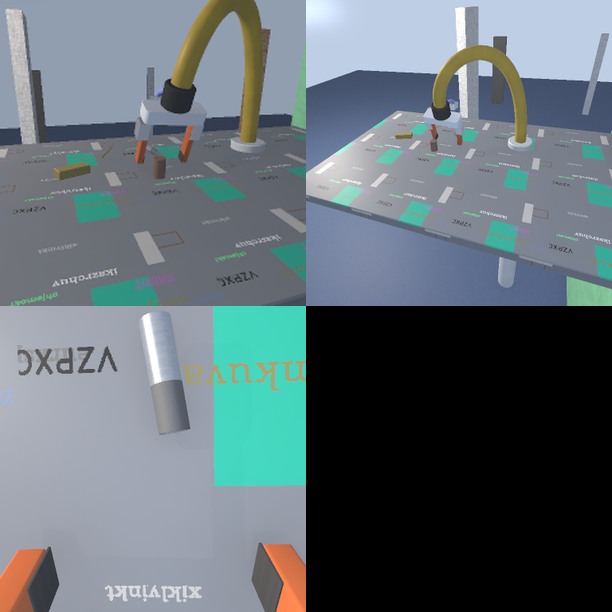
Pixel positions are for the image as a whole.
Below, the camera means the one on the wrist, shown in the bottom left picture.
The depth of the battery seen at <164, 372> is 10 centimetres.
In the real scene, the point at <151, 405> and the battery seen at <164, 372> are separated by 2 centimetres, point to point.
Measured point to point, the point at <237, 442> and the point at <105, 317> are 9 centimetres apart.
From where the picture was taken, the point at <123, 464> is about 12 centimetres away.
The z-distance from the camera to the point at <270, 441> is 12 centimetres.
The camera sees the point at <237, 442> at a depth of 12 centimetres.
